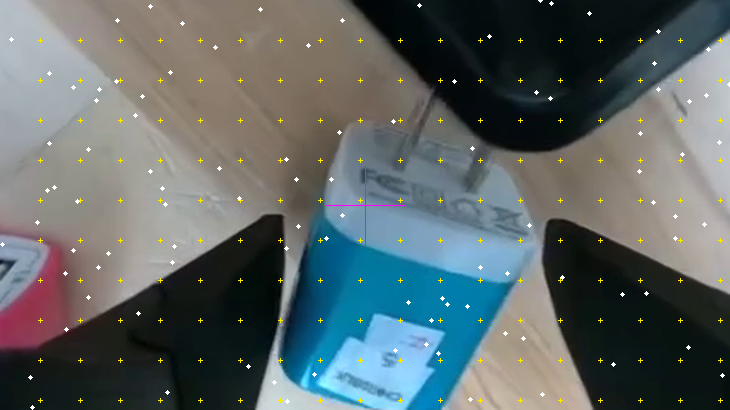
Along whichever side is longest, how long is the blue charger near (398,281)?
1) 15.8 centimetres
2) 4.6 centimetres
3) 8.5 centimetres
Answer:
2)
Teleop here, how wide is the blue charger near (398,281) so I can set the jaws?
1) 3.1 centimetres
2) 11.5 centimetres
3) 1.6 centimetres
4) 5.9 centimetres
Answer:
1)
